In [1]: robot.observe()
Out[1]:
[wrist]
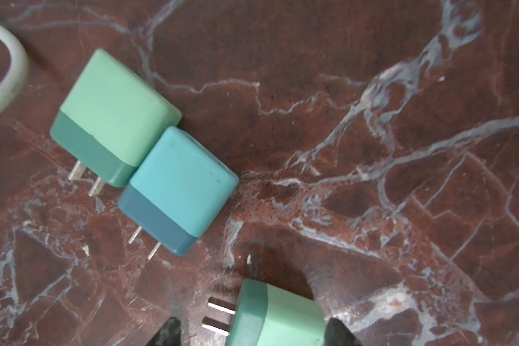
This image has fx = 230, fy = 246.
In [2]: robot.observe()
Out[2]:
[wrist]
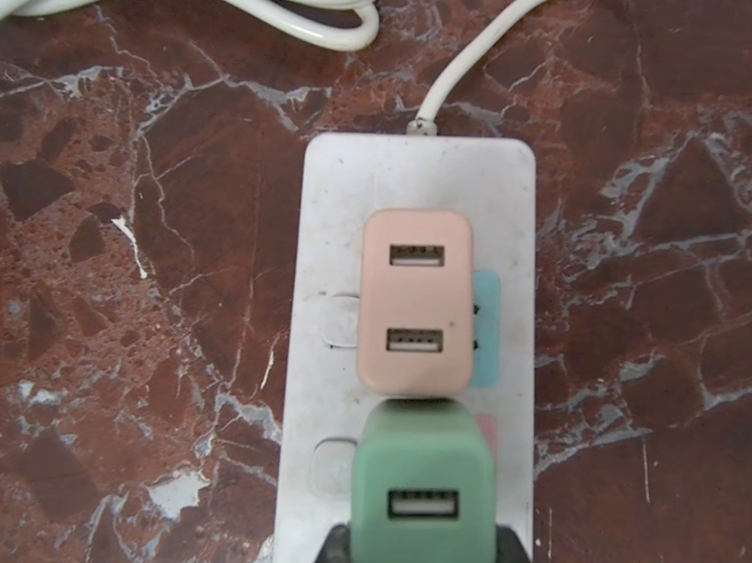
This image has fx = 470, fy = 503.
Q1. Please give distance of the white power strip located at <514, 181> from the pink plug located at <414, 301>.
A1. 7.0 cm

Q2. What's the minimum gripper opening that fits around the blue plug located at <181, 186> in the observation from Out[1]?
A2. 4.1 cm

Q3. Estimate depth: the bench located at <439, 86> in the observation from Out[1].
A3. 11.4 cm

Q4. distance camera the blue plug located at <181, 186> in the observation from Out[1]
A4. 10.3 cm

